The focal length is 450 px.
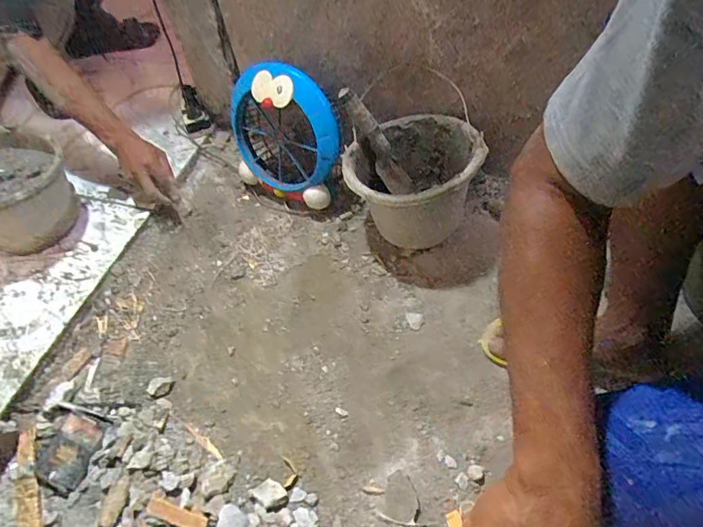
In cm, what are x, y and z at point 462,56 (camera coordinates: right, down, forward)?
(18.1, -34.0, 74.8)

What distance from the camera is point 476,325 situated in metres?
0.74

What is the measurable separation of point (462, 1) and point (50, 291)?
82.6 centimetres

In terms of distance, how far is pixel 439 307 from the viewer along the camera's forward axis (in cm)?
76.5

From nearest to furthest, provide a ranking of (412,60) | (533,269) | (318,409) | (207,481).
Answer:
(533,269) → (207,481) → (318,409) → (412,60)

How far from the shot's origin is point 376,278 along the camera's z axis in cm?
80.7

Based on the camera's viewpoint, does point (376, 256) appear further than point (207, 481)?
Yes

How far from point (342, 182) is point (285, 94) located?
20.7 centimetres

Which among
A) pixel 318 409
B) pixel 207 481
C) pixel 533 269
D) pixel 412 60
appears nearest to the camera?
pixel 533 269

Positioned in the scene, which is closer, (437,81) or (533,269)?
(533,269)

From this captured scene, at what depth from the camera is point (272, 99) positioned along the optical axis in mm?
777

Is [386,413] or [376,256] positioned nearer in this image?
[386,413]

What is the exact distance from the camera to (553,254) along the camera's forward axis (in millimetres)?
344

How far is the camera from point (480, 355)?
71.1 centimetres

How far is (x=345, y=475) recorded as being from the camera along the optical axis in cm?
61.8

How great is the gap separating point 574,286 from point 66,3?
1343mm

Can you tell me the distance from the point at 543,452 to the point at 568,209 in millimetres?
177

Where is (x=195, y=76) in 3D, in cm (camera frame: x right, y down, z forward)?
(-36.4, -43.7, 105.2)

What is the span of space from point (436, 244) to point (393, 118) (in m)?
0.25

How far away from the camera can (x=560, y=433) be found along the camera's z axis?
32.7 cm

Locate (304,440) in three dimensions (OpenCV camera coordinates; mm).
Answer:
(-68, 256, 657)

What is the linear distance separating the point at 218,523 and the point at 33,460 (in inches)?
11.68

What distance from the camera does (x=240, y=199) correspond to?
93.3 centimetres
